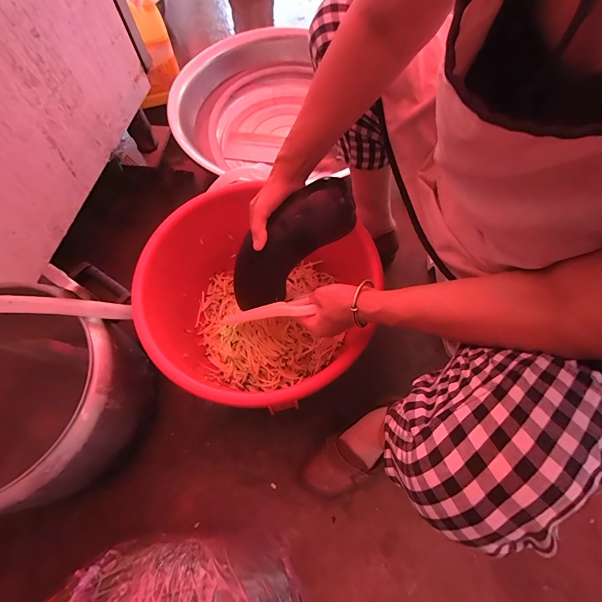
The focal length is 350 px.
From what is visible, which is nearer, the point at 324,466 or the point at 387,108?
the point at 387,108

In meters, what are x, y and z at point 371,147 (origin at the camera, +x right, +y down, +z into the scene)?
(0.121, -0.261, 0.594)

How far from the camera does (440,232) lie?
1.475 ft

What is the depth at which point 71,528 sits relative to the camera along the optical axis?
2.062 ft

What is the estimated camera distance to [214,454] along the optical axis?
27.04 inches

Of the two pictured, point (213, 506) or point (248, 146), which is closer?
point (213, 506)

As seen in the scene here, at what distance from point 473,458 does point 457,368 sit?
102 mm

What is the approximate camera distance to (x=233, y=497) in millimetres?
653

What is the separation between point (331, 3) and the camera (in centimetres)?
45.8

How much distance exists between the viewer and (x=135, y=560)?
463 millimetres

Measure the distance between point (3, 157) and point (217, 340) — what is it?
0.474m

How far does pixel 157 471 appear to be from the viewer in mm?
661

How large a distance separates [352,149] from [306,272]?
0.277 meters

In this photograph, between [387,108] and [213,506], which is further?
[213,506]

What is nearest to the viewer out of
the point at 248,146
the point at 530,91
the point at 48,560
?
the point at 530,91

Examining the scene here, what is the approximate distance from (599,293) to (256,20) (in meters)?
1.686

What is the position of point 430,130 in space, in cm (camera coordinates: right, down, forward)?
(17.7, -23.4, 47.7)

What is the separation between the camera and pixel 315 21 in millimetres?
472

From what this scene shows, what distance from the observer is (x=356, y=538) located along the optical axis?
626mm

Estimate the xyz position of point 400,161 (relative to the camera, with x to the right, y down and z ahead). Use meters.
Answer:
(0.143, -0.202, 0.503)

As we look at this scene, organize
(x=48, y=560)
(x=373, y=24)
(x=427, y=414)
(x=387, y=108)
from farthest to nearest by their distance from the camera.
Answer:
(x=48, y=560) > (x=387, y=108) > (x=373, y=24) > (x=427, y=414)

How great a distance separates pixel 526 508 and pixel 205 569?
41.3 cm

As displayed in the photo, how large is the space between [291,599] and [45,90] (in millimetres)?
905
